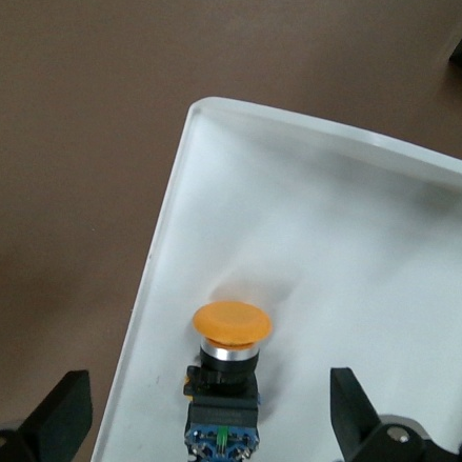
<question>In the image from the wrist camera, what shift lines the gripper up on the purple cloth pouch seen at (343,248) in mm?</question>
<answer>I don't see the purple cloth pouch anywhere in the frame.</answer>
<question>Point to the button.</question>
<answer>(228,380)</answer>
